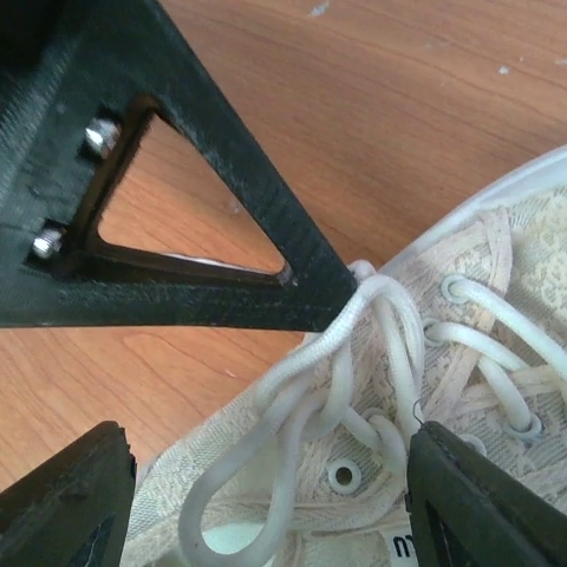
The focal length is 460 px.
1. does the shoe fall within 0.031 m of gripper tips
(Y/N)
N.
